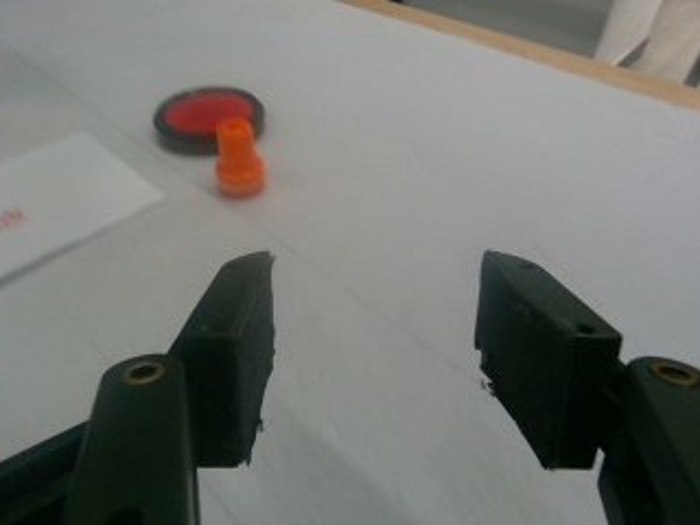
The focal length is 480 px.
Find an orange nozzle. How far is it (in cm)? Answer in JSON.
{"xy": [239, 167], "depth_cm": 24.9}
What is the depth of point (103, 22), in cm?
44.9
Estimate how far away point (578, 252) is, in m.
0.229
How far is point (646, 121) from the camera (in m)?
0.323
